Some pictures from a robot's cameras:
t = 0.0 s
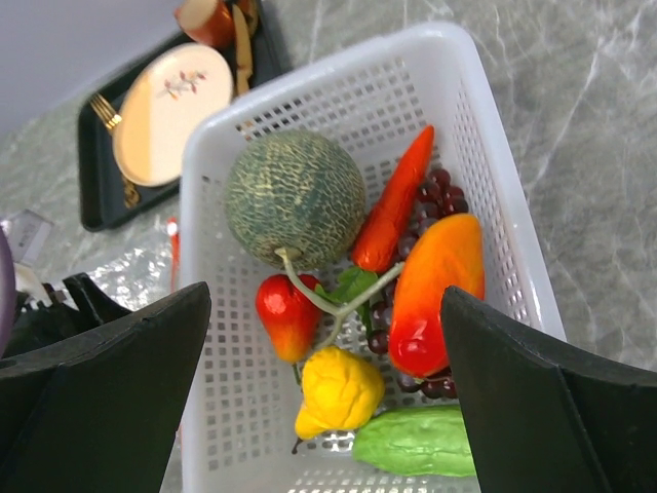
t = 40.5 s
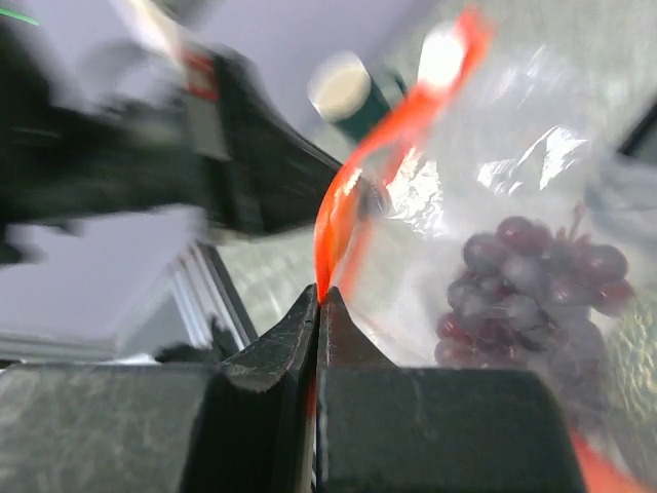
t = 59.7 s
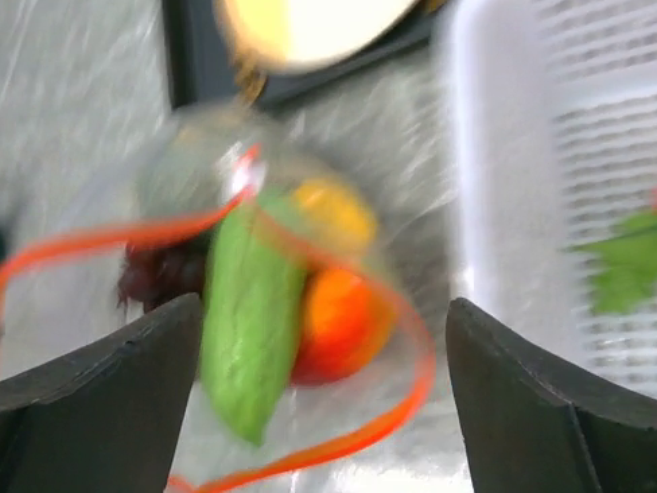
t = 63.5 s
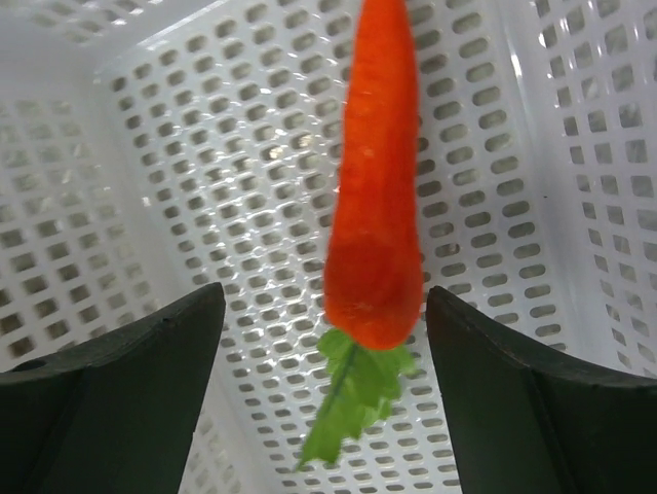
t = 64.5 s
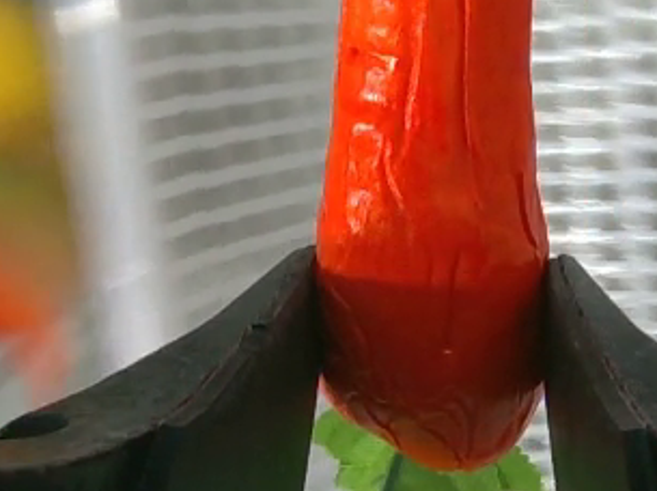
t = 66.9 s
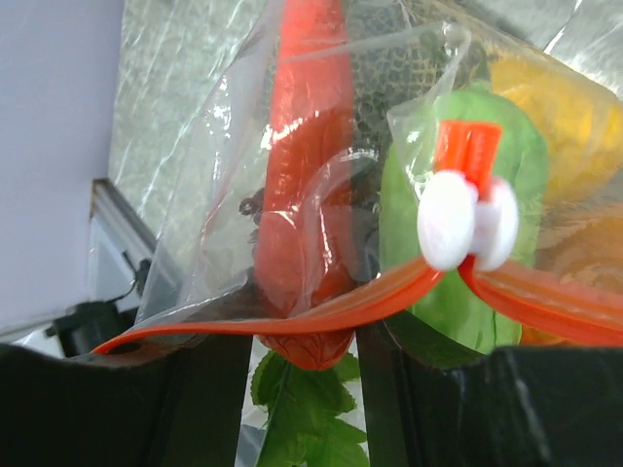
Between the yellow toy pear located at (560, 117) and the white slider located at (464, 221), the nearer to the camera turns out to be the white slider.
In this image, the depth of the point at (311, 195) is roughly 13.5 cm.
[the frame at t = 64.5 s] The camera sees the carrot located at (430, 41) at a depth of 11.6 cm.
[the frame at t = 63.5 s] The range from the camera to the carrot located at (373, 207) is 14.6 cm.
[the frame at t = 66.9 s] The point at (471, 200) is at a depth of 9.8 cm.
